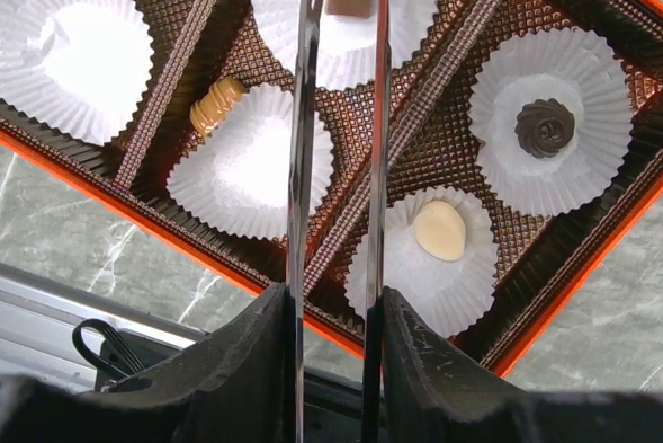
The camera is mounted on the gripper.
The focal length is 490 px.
What's the sideways correction so the jaws line up with the chocolate at (x=545, y=117)? Use a full sentence.
=> Taken left-right from the claw, the chocolate at (x=545, y=117) is located 3.9 inches right.
How far must the end effector move forward until its tips are level with the tray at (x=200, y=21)? Use a full sentence.
=> Along the gripper's pointing direction, the tray lies ahead of the fingertips by 5.0 inches.
The tray sits on which side of the fingers, left or right? Use a full sentence.
=> To center on the tray, the arm must translate left.
Tool tip moves 3 inches along its heading. Still short of the chocolate at (x=545, y=117) afterwards?
=> Yes
